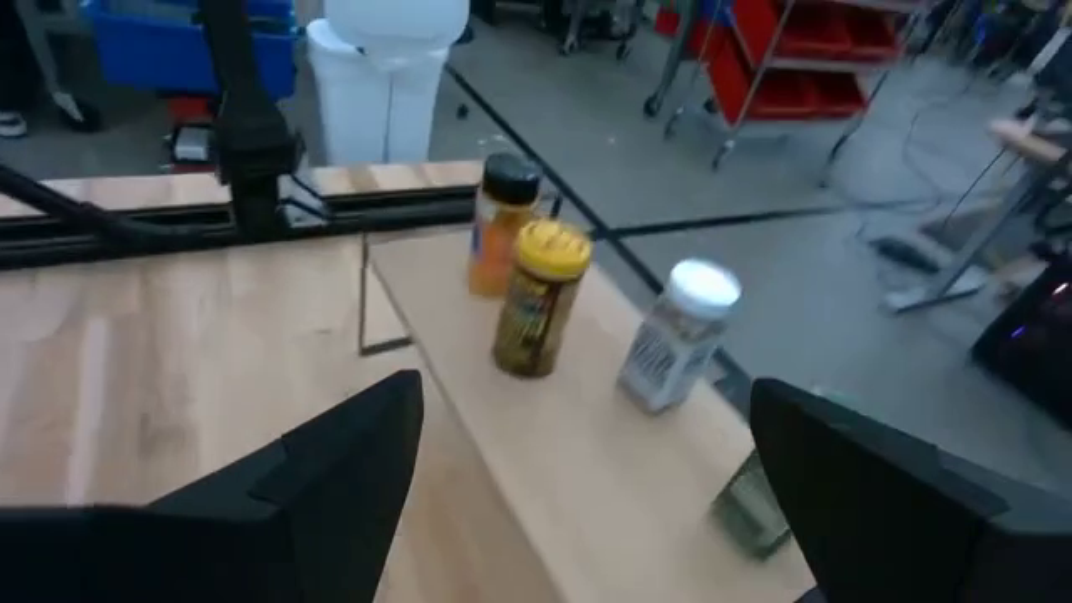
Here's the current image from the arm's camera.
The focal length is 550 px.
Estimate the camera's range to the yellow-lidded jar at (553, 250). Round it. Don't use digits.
thirteen inches
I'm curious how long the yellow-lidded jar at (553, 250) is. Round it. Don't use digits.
four inches
